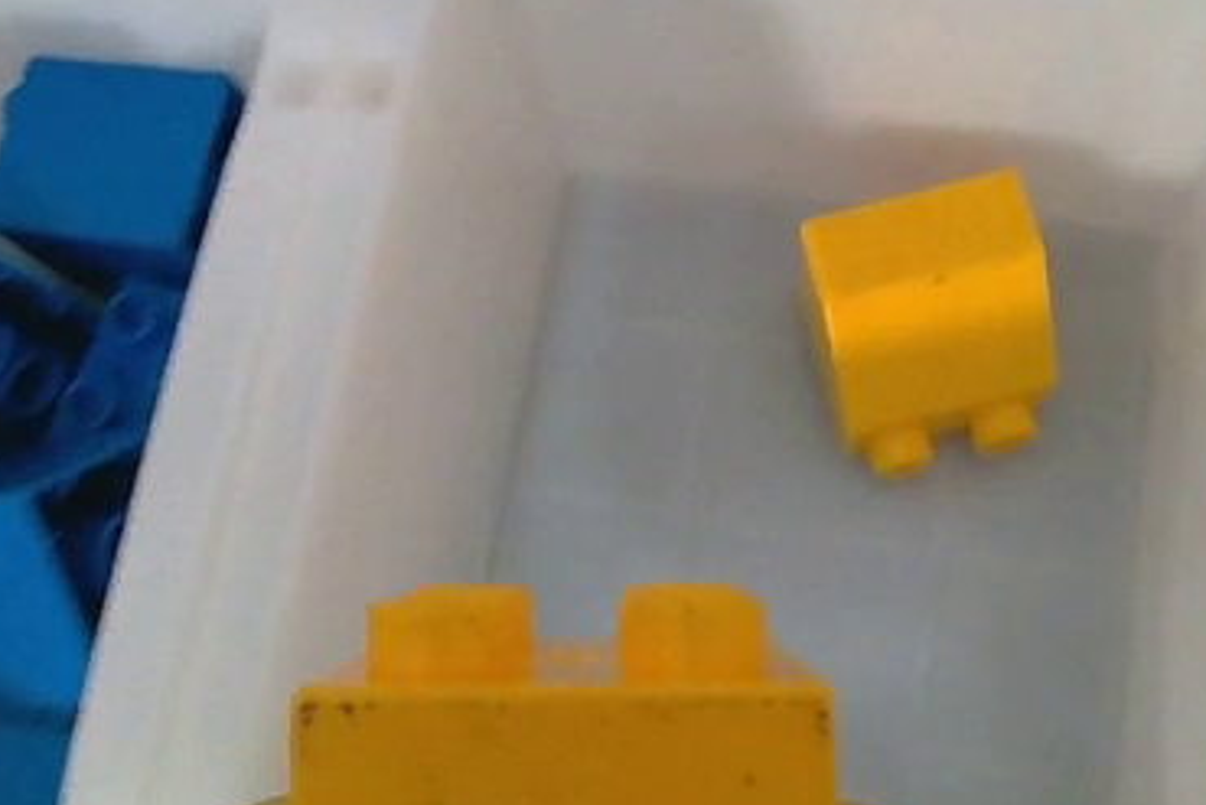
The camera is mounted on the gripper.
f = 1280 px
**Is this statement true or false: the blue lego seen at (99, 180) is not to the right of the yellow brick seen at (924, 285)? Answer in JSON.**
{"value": "true"}

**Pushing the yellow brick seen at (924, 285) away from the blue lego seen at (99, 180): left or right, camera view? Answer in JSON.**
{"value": "right"}

